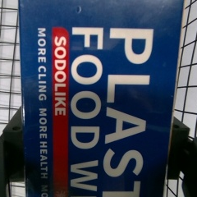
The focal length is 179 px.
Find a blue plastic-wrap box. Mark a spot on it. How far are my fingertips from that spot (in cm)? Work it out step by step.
Where the fingertips would meet: at (86, 108), depth ~ 11.2 cm
Blue plastic-wrap box: at (100, 93), depth ~ 5.1 cm
Forward = object depth - fingertip depth = 5.1 - 11.2 = -6.1 cm
Right of the fingertips ~ -0.1 cm
Down from the fingertips ~ -0.8 cm
Straight-line distance = sqrt(forward**2 + right**2 + down**2) = sqrt((-6.1)**2 + (-0.1)**2 + (-0.8)**2) = 6.2 cm
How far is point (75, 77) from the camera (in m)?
0.050
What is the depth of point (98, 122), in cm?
5.3
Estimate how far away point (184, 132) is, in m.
0.068
